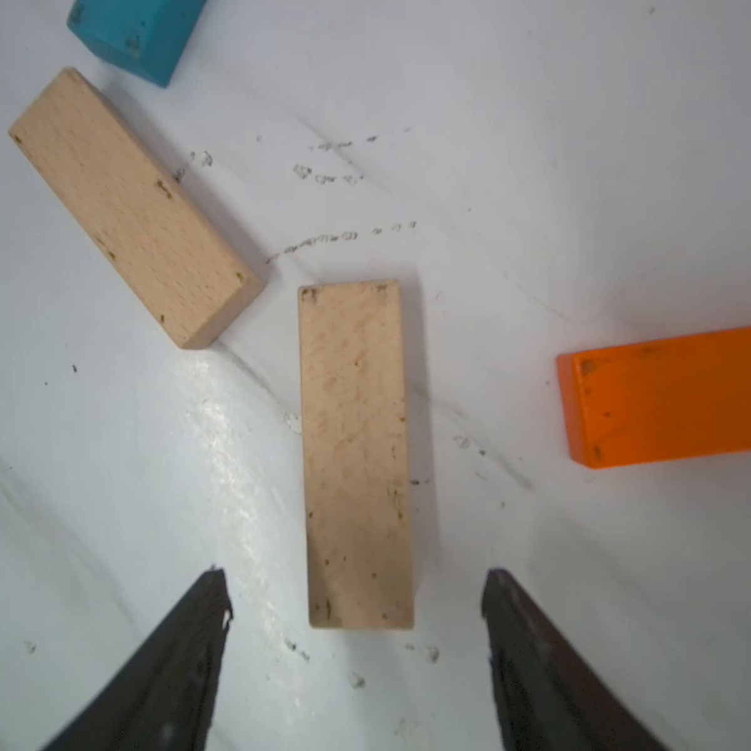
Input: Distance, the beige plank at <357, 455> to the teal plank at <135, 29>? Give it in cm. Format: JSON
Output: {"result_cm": 13.5}
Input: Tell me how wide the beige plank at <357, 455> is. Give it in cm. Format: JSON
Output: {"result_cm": 2.9}
